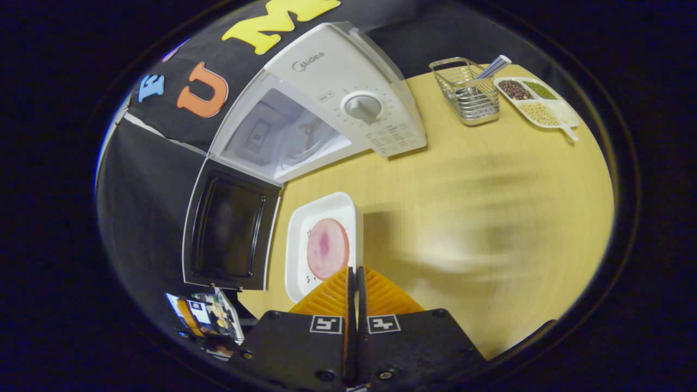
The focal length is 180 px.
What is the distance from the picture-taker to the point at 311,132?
0.40 meters

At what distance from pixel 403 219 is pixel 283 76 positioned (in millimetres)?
259

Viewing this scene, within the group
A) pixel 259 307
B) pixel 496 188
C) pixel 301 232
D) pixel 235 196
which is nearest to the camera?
pixel 496 188

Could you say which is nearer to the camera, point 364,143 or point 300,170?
point 364,143

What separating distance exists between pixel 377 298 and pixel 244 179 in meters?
0.44

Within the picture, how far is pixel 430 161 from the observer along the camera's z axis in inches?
9.69

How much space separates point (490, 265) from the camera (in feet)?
0.49

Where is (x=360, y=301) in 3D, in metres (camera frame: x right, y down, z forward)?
(0.006, 0.073, 0.092)

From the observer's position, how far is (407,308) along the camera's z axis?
80mm

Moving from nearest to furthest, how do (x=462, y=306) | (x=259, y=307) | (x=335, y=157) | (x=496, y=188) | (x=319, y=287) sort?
(x=319, y=287) < (x=462, y=306) < (x=496, y=188) < (x=335, y=157) < (x=259, y=307)

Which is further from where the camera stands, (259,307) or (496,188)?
(259,307)

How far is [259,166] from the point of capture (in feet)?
1.38

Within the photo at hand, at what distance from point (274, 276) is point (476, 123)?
60.1 cm

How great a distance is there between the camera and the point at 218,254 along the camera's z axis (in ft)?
1.04

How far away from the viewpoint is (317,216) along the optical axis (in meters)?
0.23

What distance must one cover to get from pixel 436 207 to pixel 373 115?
0.525ft

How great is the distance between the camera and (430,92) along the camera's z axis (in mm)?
276

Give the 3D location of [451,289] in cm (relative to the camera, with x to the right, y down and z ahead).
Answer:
(13.1, 13.1, 17.0)

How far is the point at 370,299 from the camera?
9.3 cm

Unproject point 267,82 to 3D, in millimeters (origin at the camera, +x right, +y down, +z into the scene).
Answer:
(-99, -160, 145)

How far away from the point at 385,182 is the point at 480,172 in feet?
0.51

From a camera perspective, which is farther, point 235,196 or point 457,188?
point 235,196

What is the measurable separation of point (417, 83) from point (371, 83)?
0.29m
